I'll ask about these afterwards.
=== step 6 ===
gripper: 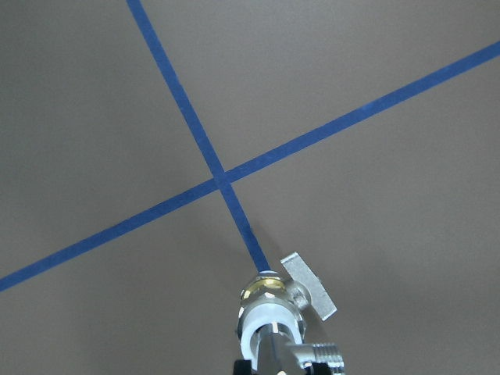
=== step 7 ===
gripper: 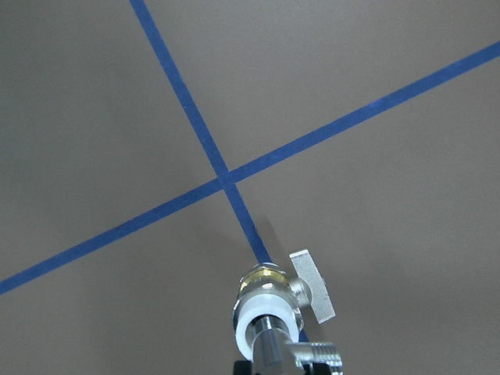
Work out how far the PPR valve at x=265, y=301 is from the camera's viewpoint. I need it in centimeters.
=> 20.7 cm
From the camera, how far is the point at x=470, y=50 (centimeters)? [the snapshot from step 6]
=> 27.5 cm
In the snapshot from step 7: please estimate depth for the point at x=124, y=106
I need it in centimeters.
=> 28.6 cm
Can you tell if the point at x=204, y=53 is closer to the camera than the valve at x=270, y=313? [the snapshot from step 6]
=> No
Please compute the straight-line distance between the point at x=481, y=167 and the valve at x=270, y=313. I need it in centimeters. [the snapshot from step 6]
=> 20.3 cm
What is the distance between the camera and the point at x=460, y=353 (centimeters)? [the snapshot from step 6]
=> 28.5 cm
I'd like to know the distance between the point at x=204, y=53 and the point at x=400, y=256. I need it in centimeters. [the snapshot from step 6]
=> 22.3 cm
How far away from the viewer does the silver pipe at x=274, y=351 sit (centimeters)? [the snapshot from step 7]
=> 15.8 cm
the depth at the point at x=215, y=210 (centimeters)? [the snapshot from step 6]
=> 29.0 cm
